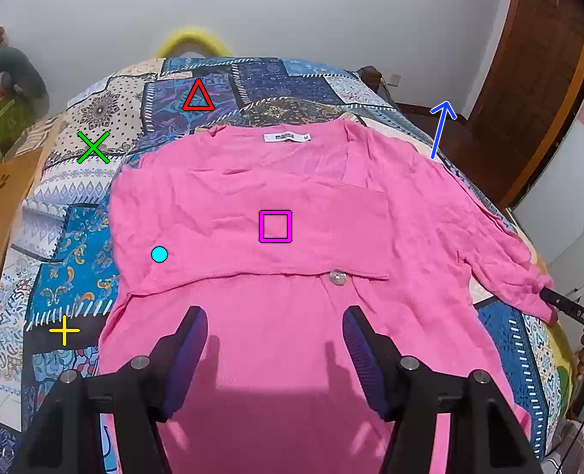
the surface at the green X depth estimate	37 cm
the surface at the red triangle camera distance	46 cm
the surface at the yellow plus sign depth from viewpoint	15 cm
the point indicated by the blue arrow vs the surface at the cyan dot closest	the surface at the cyan dot
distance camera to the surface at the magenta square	21 cm
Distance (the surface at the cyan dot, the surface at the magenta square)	9 cm
